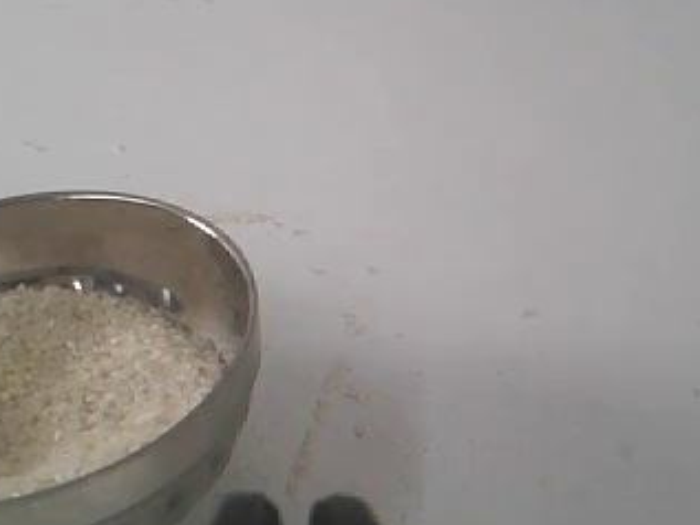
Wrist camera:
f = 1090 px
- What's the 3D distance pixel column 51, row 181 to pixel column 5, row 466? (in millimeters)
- 233 millimeters
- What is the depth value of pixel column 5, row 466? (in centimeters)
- 28.6 centimeters
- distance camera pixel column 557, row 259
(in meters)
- 0.427 meters
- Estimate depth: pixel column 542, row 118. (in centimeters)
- 51.7 centimeters
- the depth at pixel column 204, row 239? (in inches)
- 13.1 inches
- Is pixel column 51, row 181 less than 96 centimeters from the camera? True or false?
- true
